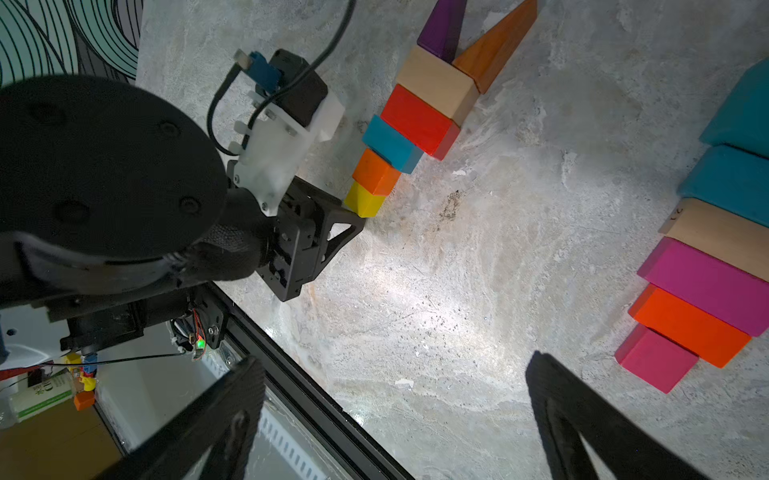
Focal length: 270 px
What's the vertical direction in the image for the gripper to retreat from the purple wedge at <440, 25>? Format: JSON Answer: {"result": "down"}
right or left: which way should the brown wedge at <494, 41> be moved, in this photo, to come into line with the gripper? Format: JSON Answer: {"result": "left"}
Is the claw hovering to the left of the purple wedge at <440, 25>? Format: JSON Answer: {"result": true}
